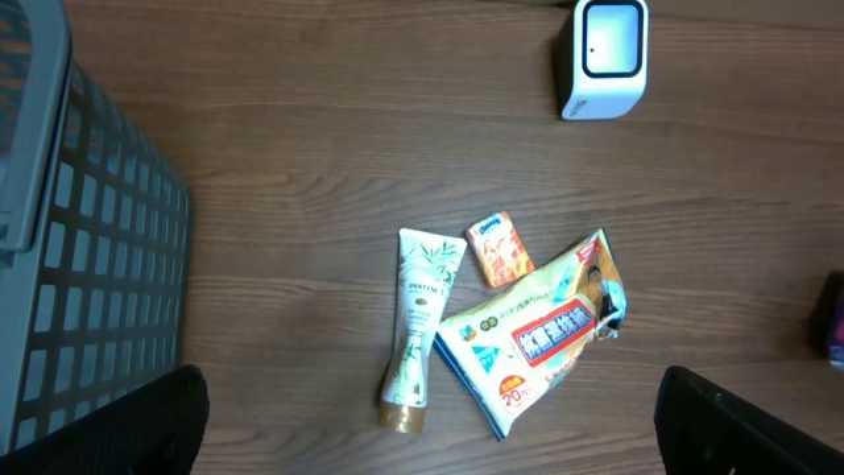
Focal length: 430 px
**Say how far the tool tip is from the white Pantene tube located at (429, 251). Answer in a sentence.**
The white Pantene tube sits 38.6 centimeters from the gripper's fingertips.

**Say how far the tool tip is from the orange box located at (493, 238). Answer in a sentence.**
The orange box sits 39.8 centimeters from the gripper's fingertips.

